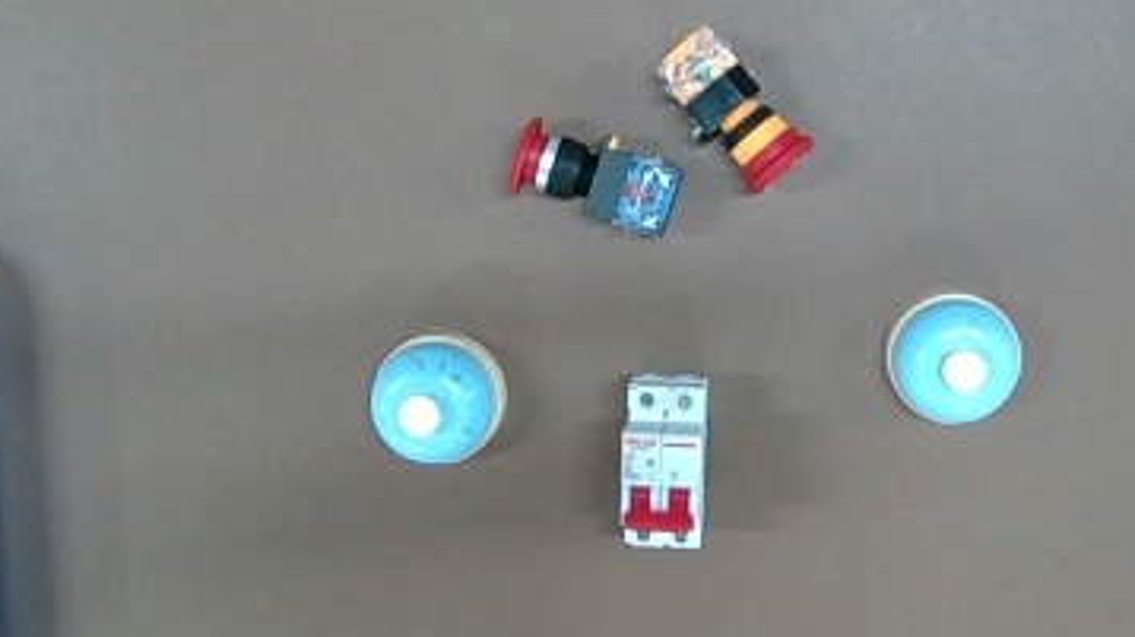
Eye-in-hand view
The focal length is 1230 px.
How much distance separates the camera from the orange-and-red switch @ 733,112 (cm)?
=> 57.2
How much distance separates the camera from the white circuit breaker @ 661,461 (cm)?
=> 54.7
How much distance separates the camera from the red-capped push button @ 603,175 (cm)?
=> 57.1
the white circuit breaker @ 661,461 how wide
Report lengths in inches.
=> 1.5
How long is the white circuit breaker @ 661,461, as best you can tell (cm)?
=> 7.7
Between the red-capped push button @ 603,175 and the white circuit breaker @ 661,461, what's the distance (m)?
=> 0.133
